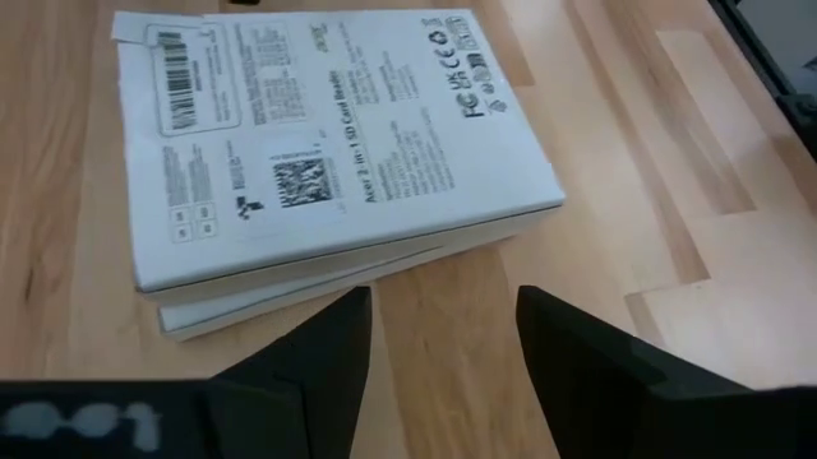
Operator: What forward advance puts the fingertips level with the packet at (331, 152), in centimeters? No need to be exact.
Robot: The packet at (331, 152) lies ahead of the gripper tips, along the gripper axis, by 2 cm.
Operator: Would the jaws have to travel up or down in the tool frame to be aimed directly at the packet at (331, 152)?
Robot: For pointing at the packet at (331, 152), the required vertical shift in the gripper's frame is up.
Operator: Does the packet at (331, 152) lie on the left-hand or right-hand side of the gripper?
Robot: Compared with the jaws, the packet at (331, 152) is off to the left.
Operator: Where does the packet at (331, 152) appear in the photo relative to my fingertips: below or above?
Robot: The packet at (331, 152) appears above the fingertips in the photo.
